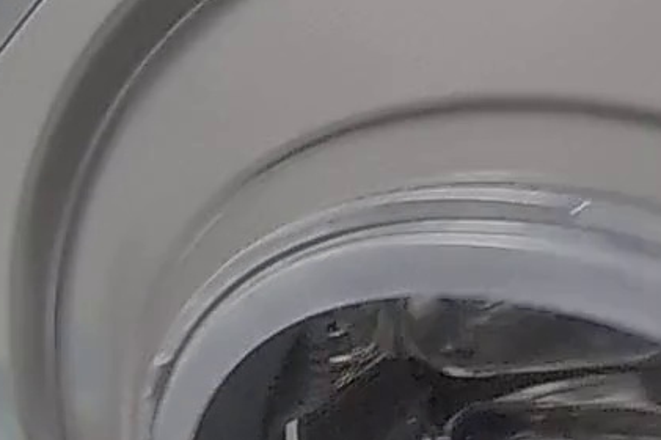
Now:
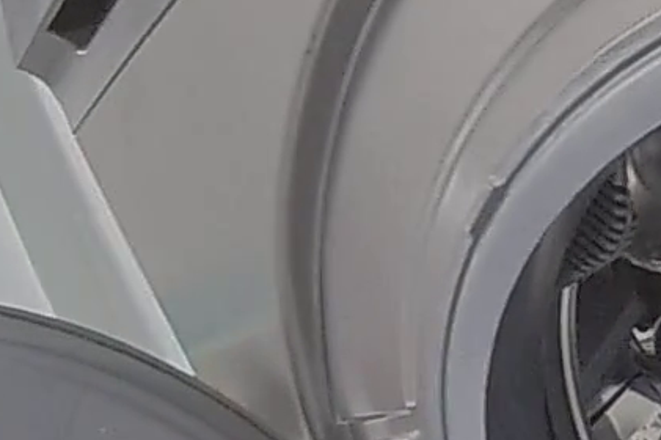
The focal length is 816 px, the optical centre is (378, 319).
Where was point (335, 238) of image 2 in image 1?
[65, 378]
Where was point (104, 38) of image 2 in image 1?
out of view
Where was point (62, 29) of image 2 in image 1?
out of view
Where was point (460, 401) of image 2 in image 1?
out of view
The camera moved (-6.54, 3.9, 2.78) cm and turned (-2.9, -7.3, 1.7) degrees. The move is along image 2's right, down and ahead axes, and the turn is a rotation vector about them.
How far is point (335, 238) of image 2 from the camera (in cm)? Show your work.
In image 1: (65, 378)
Lens distortion: too large to triangulate
Depth ≈ 29.1 cm
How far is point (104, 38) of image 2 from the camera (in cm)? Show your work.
In image 1: out of view, so can't triangulate
Depth ≈ 32.1 cm
